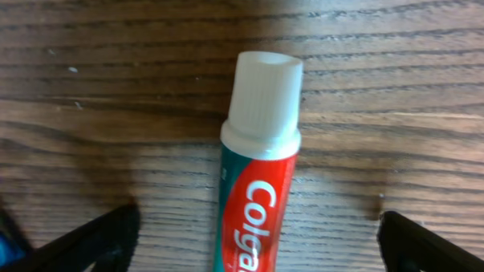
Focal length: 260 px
Question: Tell me the gap between the fingertips and the red Colgate toothpaste tube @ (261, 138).
A) 1.8 inches
B) 3.6 inches
Answer: A

